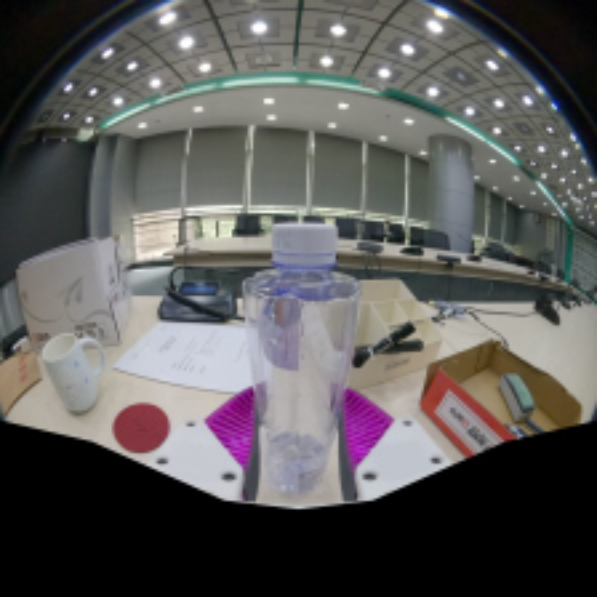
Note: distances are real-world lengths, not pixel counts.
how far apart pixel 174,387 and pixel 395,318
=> 0.41 m.
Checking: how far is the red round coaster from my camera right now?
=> 0.21 m.
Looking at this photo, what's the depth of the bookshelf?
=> Can't see any bookshelf.
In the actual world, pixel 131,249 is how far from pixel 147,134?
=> 2.71 m.
